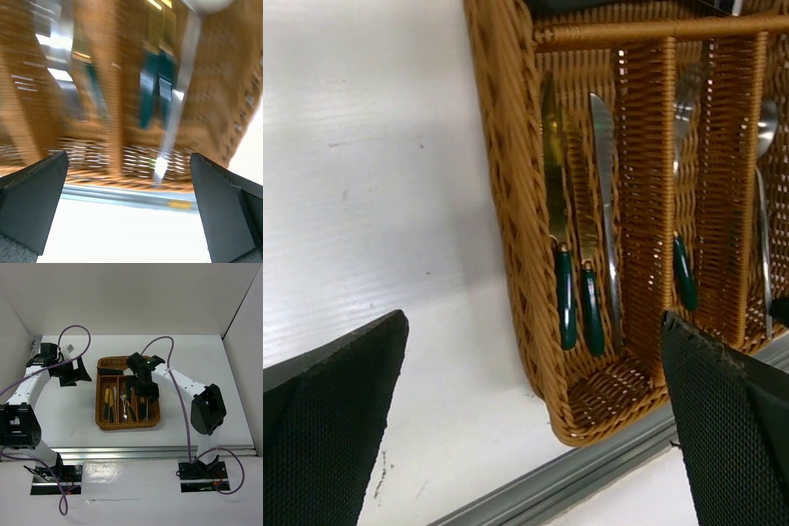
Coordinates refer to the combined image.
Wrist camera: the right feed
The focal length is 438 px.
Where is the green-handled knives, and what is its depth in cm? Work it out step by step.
Pixel: (565, 300)
Opposite edges: (548, 77), (567, 349)
Size in pixels = sqrt((567 - 548)^2 + (349 - 77)^2) = 273 px
Actual size: about 18.8 cm
Depth = focal length * actual size / size in pixels = 438 * 18.8 / 273 = 30.2 cm
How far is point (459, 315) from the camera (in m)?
0.296
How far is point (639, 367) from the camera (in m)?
0.358
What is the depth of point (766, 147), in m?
0.394
